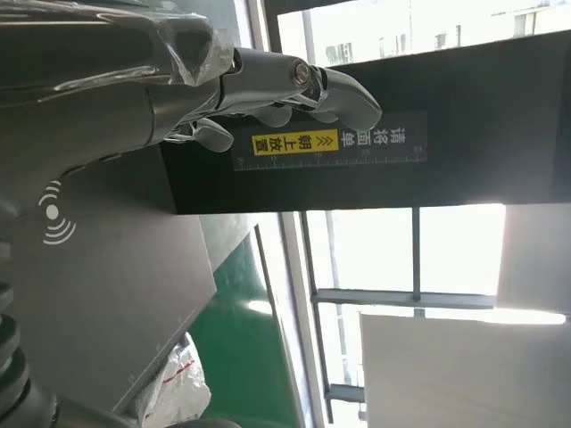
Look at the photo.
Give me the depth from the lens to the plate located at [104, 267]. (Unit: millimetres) 368
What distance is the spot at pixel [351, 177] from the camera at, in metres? 0.414
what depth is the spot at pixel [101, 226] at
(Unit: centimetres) 36.5
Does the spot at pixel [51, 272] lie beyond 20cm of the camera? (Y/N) Y.
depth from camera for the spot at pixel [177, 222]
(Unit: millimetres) 493
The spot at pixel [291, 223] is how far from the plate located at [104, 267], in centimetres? 168.3
